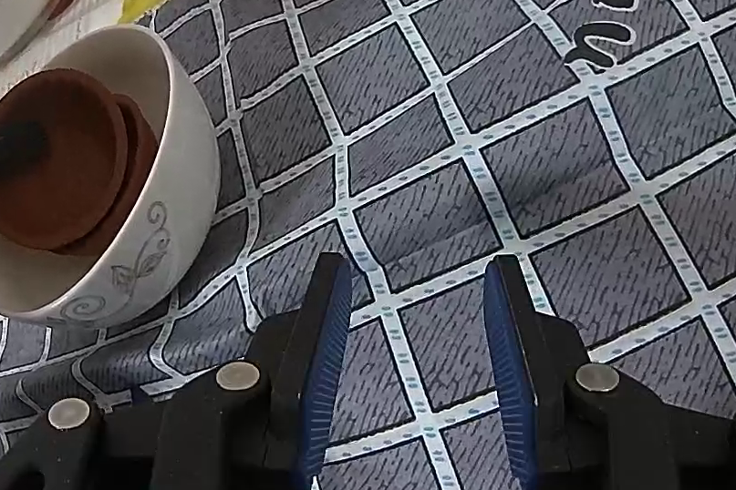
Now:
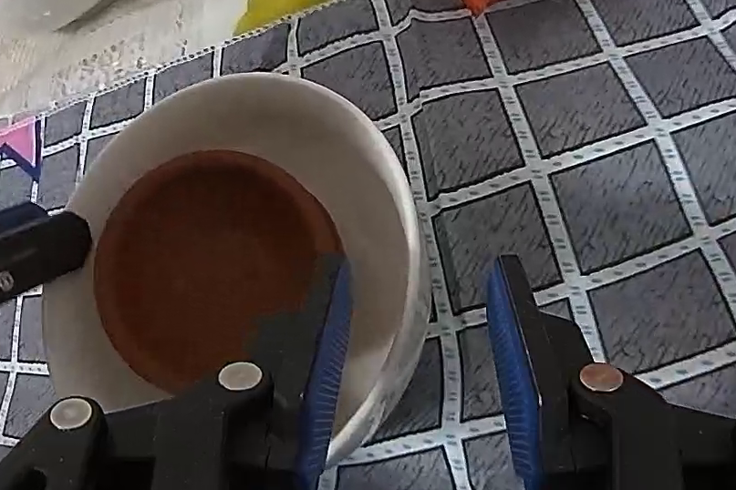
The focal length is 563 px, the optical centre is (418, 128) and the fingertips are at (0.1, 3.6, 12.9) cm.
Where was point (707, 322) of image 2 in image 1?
[428, 139]
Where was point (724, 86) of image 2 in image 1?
out of view
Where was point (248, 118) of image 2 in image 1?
[98, 66]
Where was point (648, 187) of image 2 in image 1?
[393, 58]
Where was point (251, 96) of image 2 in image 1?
[97, 49]
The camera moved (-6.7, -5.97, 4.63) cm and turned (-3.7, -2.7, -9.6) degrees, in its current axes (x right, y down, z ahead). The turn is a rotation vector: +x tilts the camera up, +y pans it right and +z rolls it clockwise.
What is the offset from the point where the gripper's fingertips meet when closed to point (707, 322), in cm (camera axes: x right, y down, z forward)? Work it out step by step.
Same point in image 1: (428, 139)
Lens distortion: too large to triangulate
Depth ≈ 13.3 cm
Right of the camera ≈ 7.9 cm
Down from the camera ≈ 5.3 cm
From the fingertips = (right, down, depth) - fingertips = (7.9, 5.3, 13.3) - (0.1, 3.6, 12.9) = (7.8, 1.7, 0.4) cm
Would the fingertips close on that exact spot? no
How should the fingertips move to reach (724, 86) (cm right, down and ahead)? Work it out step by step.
Same point in image 1: out of view, so can't triangulate
Depth ≈ 17.7 cm
Right of the camera ≈ 10.8 cm
Down from the camera ≈ -1.5 cm
From the fingertips = (right, down, depth) - fingertips = (10.8, -1.5, 17.7) - (0.1, 3.6, 12.9) = (10.7, -5.1, 4.8) cm
Would the fingertips close on that exact spot? no
